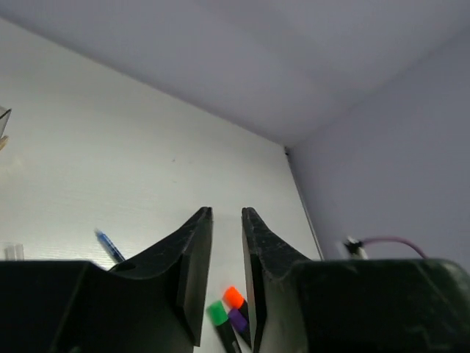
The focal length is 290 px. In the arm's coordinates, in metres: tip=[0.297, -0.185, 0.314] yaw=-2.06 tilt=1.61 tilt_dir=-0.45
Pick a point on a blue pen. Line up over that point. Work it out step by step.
Blue pen: at (110, 248)
Where the gripper would land: (48, 332)
Offset right in the picture ≈ 0.035 m
Offset up in the picture ≈ 0.117 m
Picture right, in the arm's axes = (cos(yaw), sin(yaw)) = (cos(-2.06), sin(-2.06)) = (-0.470, -0.883)
Picture up, in the arm's axes = (-sin(yaw), cos(yaw)) = (0.883, -0.470)
Move = offset right * picture right + offset up * picture up = 0.035 * (-0.470, -0.883) + 0.117 * (0.883, -0.470) = (0.087, -0.086) m
Goal = tip + move = (0.297, -0.185) + (0.087, -0.086) = (0.384, -0.271) m
Distance to move = sqrt(0.087^2 + (-0.086)^2) = 0.122 m
Lined up before the move (within 0.02 m)? 0.122 >= 0.02, so no
